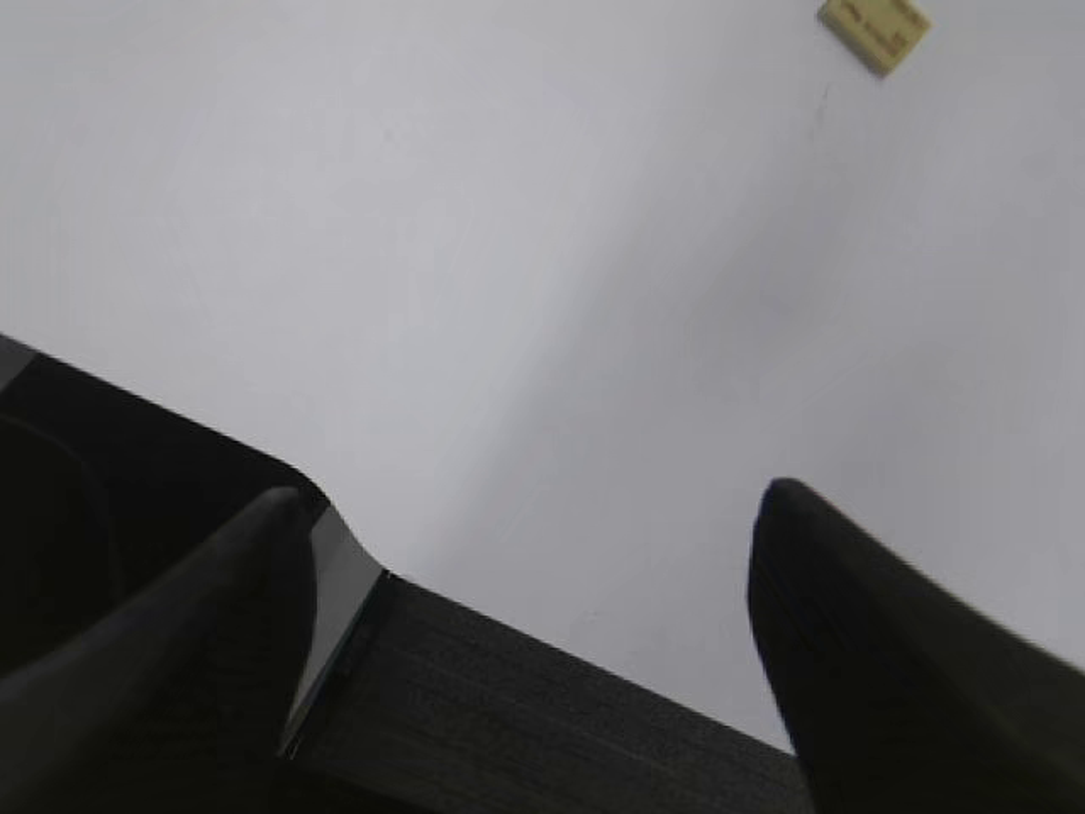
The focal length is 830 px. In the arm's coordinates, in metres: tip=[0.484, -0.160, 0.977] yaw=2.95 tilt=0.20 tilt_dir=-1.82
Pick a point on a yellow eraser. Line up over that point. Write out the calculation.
Yellow eraser: pixel (879, 29)
Going straight down, the gripper lands at: (521, 327)
Offset right in the image ≈ 0.121 m
Offset up in the image ≈ 0.103 m
Image right, in the arm's axes = (cos(yaw), sin(yaw)) = (cos(2.95), sin(2.95)) = (-0.982, 0.190)
Image up, in the arm's axes = (-sin(yaw), cos(yaw)) = (-0.190, -0.982)
Move = offset right × image right + offset up × image up = 0.121 × (-0.982, 0.190) + 0.103 × (-0.190, -0.982) = (-0.138, -0.078) m
New position = tip + move = (0.484, -0.160) + (-0.138, -0.078) = (0.346, -0.238) m
Length of the move = √((-0.138)² + (-0.078)²) = 0.159 m
Already lined up (within 0.02 m)? 0.159 ≥ 0.02, so no
